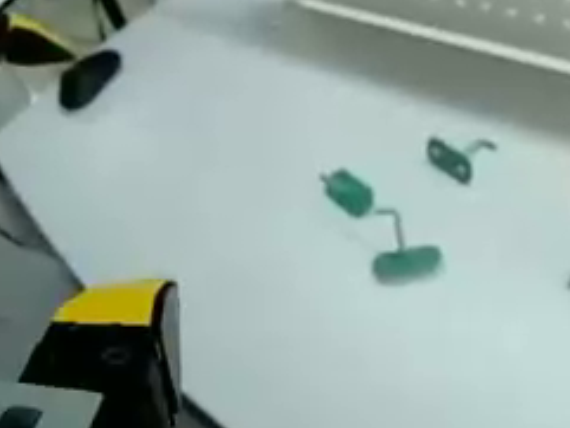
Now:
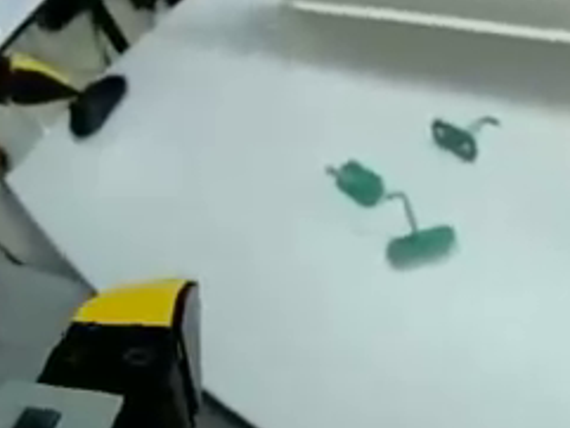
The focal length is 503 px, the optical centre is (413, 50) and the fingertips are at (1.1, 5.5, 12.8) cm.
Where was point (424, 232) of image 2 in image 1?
[411, 250]
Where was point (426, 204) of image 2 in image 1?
[416, 222]
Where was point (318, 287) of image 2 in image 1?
[301, 294]
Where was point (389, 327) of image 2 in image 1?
[371, 344]
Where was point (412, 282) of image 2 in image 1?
[398, 300]
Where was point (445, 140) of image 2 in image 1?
[440, 160]
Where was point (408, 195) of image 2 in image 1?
[399, 212]
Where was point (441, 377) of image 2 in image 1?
[420, 398]
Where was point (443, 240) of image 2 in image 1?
[429, 259]
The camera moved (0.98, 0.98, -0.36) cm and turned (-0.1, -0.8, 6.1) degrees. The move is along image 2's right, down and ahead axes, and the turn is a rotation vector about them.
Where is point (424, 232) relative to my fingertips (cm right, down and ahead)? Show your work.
Same point in image 1: (411, 250)
Lens distortion: too large to triangulate
Depth by eye ≈ 31.1 cm
Right of the camera ≈ 0.7 cm
Down from the camera ≈ 11.8 cm
Offset = (right, down, depth) - fingertips = (0.7, 11.8, 31.1) - (1.1, 5.5, 12.8) = (-0.4, 6.3, 18.3) cm
If I closed now, would that point be between the fingertips? no
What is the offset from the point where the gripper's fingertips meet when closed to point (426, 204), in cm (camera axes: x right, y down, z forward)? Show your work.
Same point in image 1: (416, 222)
Lens distortion: small
Without the rotation = (416, 222) rotated by (0.1, 0.8, -6.1) degrees = (441, 219)
Disparity in x = 441 - 426 = 15 px
Pixels from centre = 441 - 413 = 28 px
Depth = (focal length * move right - pixels from centre * move ahead) / disparity = (503 * 0.98 - 28 * (-0.36)) / 15 = (492.94 - (-10.08)) / 15 = 503.02 / 15 = 33.5 cm
Right of the camera ≈ 0.9 cm
Down from the camera ≈ 10.6 cm
Offset = (right, down, depth) - fingertips = (0.9, 10.6, 33.5) - (1.1, 5.5, 12.8) = (-0.2, 5.1, 20.7) cm
If I closed now, would that point be between the fingertips? no
